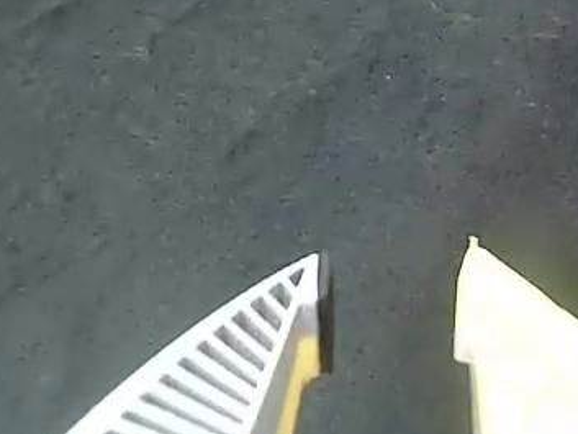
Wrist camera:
**Question:** How far back from the lens is point <323, 185>?
Options: 16.5 cm | 10.0 cm
**Answer:** 16.5 cm

**Question:** How far does point <478, 339> lie from the point of view of this shot?
Options: 47.9 cm | 102.9 cm | 10.3 cm | 22.2 cm
**Answer:** 10.3 cm

**Question:** does point <108, 179> sit further than 30 cm away from the lens
Options: No | Yes
**Answer:** No

**Question:** Give me the range from the camera to point <347, 303>.
Options: 25.6 cm | 16.3 cm | 40.3 cm | 10.3 cm
**Answer:** 16.3 cm

